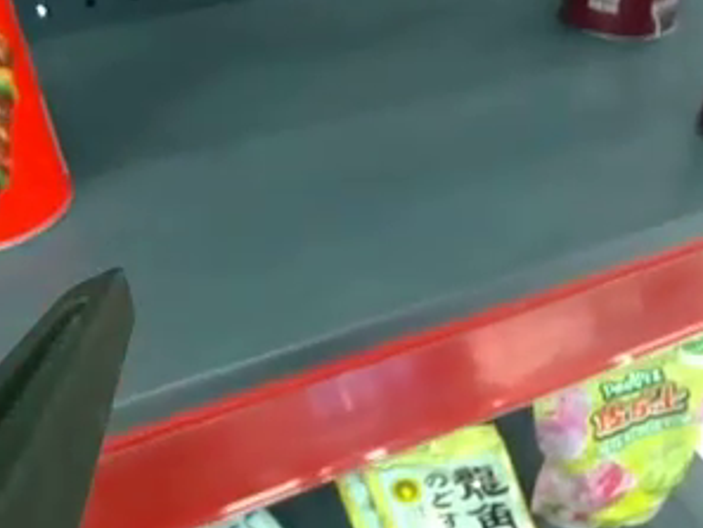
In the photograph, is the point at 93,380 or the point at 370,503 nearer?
the point at 93,380

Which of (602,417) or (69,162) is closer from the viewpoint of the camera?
(69,162)

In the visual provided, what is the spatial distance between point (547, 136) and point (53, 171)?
21.3 cm

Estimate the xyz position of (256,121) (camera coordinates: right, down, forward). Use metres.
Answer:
(-0.045, -0.066, 0.376)

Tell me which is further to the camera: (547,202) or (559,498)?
(559,498)

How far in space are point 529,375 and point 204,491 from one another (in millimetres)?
122

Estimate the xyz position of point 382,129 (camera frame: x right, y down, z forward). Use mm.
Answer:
(14, -62, 369)

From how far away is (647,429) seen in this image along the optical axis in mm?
601

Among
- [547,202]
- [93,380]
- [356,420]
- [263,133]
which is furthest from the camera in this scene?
[263,133]

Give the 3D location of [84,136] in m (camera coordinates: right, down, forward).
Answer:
(-0.125, -0.058, 0.372)

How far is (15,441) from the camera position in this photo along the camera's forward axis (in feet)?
0.303

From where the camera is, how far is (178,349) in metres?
0.260

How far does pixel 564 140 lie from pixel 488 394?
0.448 ft

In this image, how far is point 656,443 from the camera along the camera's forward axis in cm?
60.9

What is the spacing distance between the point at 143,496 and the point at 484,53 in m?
0.298

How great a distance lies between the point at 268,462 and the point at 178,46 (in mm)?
275

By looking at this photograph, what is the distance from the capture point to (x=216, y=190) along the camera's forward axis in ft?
1.092

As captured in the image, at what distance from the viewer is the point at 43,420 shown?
9.8 cm

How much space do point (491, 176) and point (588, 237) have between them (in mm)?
55

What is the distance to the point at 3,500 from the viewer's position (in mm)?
84

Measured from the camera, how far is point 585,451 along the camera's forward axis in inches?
23.43

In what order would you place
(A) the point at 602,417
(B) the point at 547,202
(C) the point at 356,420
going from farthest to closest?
(A) the point at 602,417
(B) the point at 547,202
(C) the point at 356,420

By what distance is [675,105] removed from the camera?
378mm
